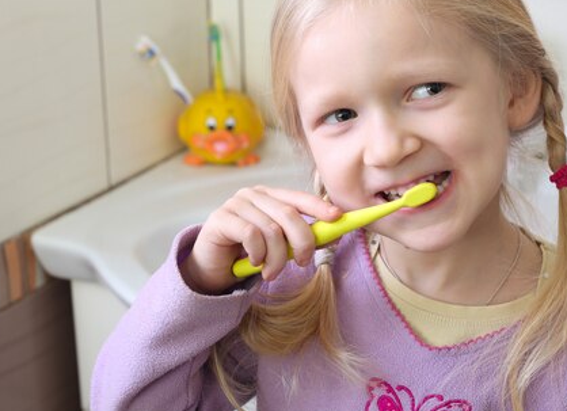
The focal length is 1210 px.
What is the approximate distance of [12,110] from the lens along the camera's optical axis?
1263 millimetres

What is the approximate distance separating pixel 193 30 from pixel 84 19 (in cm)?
25

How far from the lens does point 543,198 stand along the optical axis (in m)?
1.37

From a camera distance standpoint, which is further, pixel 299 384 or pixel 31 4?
pixel 31 4

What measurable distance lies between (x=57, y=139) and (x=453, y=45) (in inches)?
25.6

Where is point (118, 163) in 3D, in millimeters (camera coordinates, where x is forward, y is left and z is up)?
(1464, 200, 51)

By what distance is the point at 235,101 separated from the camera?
1536mm

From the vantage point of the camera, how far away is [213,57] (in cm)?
163

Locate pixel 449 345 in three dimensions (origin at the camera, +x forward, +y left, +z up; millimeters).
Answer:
(883, -121, -102)

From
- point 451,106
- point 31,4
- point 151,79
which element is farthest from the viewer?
point 151,79

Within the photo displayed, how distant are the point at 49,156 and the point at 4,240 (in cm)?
11

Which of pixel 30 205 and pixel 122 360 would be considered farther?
pixel 30 205

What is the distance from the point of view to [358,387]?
0.90m

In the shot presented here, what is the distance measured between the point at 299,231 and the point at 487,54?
0.58 feet

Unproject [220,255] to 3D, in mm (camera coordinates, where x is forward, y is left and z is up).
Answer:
(828, 43, -34)

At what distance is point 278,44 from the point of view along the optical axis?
86cm

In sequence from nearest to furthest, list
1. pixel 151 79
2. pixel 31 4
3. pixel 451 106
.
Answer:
pixel 451 106 → pixel 31 4 → pixel 151 79

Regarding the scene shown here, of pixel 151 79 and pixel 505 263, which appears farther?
pixel 151 79

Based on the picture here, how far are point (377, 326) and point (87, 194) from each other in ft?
1.98

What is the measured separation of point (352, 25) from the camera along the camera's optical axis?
2.60ft

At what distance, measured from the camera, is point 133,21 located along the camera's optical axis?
57.2 inches

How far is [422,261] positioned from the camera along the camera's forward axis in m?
0.91

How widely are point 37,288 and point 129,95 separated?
0.27 meters
